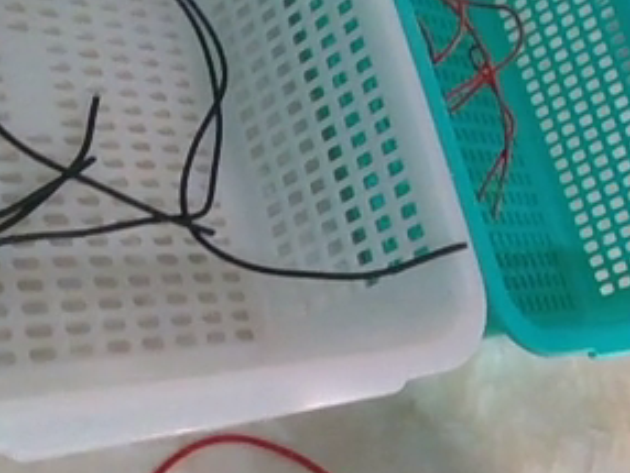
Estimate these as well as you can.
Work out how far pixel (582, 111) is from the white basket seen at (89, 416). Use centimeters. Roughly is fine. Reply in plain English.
As the crow flies, pixel (582, 111) to the white basket seen at (89, 416) is 46 centimetres.

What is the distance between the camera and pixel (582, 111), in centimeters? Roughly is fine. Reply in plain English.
The camera sees pixel (582, 111) at a depth of 60 centimetres.

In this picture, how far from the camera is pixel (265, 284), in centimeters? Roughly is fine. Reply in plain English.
The range from the camera to pixel (265, 284) is 42 centimetres.

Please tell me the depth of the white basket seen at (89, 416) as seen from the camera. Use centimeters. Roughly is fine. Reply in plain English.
The picture puts the white basket seen at (89, 416) at a depth of 24 centimetres.

